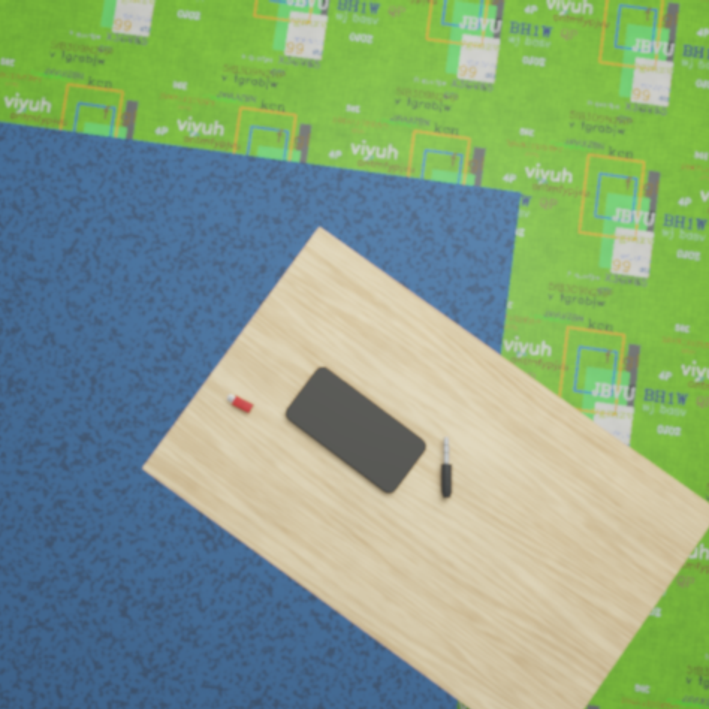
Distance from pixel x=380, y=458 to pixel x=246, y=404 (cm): 16.0 centimetres
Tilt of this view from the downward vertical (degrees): 8°
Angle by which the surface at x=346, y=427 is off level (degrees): 0°
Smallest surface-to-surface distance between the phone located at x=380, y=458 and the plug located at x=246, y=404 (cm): 3.5 centimetres
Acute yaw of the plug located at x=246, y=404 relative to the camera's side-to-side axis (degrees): 27°
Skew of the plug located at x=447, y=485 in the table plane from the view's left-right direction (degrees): 90°
